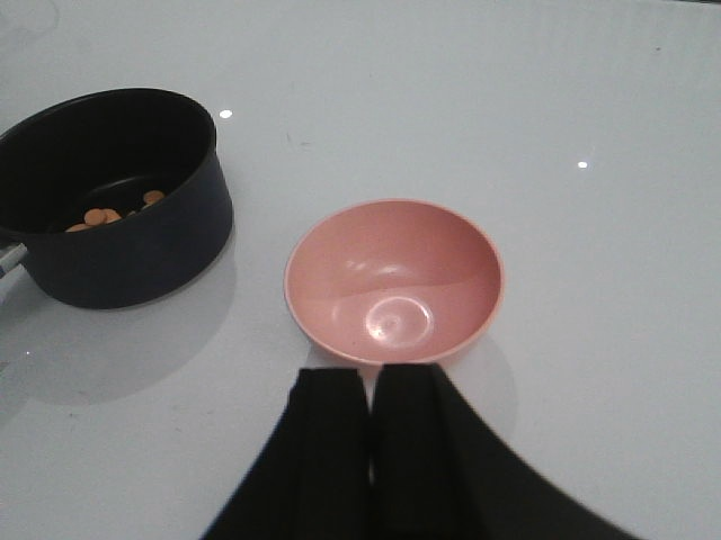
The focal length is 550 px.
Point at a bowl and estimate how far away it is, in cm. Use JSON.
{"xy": [394, 280], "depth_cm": 40.6}
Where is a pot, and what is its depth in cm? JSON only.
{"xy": [101, 149], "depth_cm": 50.6}
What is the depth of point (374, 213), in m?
0.399
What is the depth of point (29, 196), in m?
0.452
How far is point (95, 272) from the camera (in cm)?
38.6
